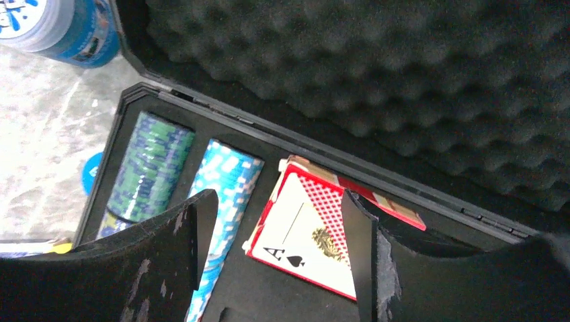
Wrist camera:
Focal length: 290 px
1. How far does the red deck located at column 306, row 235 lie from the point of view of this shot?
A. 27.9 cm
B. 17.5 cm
B.
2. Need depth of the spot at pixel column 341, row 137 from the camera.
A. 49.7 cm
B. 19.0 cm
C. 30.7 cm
B.
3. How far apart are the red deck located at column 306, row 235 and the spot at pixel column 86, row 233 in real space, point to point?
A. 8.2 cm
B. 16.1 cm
B.
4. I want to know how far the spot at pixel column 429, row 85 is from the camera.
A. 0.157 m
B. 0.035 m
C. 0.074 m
A.
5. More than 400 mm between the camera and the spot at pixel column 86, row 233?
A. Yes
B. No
B.
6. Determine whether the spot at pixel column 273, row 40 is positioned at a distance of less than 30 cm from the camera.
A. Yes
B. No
A.
